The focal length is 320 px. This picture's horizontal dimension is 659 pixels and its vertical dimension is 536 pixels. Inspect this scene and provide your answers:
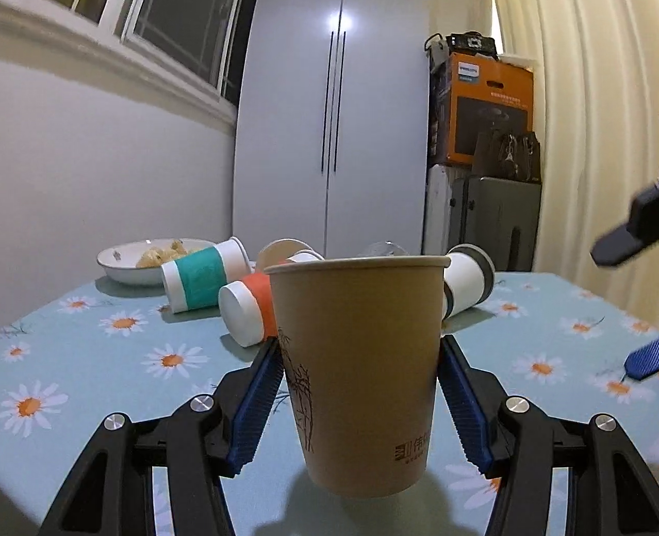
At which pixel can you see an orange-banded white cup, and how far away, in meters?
(252,313), 0.242 meters

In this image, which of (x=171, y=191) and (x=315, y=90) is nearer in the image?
(x=171, y=191)

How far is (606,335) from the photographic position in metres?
0.257

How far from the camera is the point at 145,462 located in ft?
0.217

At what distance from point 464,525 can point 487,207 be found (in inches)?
45.88

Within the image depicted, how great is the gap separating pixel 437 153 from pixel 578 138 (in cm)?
72.0

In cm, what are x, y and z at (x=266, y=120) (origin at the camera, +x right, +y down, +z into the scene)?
(-34.1, -75.6, 151.1)

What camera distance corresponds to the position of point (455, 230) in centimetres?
127.2

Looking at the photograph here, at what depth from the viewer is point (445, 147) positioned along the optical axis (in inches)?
51.63

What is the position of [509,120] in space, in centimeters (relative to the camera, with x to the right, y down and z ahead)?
(80.0, -67.3, 116.2)

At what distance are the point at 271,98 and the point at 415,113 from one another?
2.468 feet

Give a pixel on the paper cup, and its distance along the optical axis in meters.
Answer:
(358, 372), 0.091 meters

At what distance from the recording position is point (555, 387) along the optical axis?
7.38 inches

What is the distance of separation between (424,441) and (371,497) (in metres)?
0.029

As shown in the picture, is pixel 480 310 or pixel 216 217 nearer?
pixel 480 310

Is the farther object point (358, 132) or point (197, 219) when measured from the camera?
point (358, 132)

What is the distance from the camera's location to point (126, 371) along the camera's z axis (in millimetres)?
202

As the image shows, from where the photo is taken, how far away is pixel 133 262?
0.466 meters

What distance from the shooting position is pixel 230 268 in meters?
0.323
